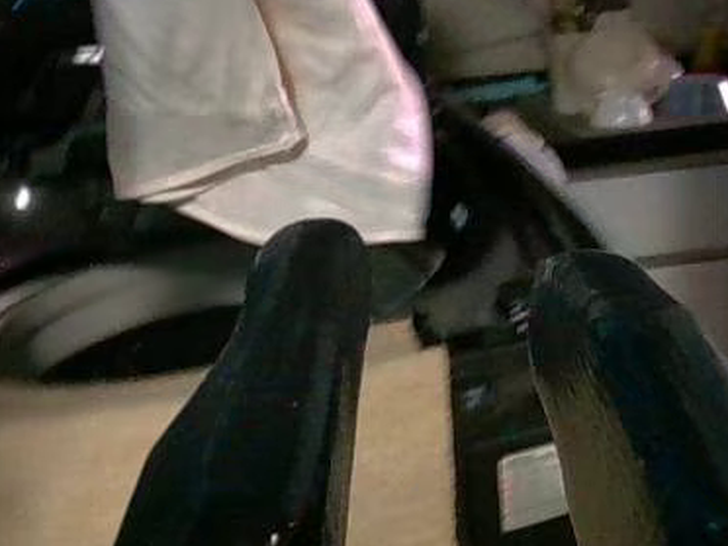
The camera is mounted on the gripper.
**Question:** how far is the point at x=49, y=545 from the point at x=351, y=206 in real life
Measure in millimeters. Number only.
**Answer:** 239

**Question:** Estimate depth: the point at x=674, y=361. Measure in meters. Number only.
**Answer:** 0.072

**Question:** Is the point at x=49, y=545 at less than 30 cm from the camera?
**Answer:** no

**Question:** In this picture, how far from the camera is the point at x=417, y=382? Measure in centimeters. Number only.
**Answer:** 39.8

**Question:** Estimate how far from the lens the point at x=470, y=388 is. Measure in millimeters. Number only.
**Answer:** 404

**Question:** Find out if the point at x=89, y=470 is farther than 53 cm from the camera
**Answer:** no

